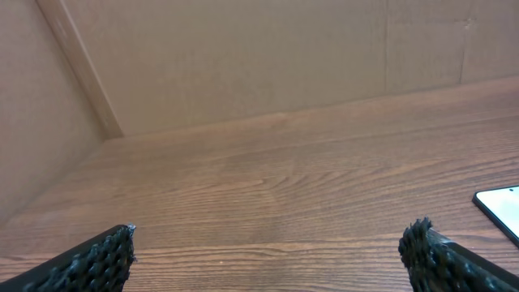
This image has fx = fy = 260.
remaining stroke from fingertips to the phone - 154 millimetres
the phone lateral side relative to the gripper - Right
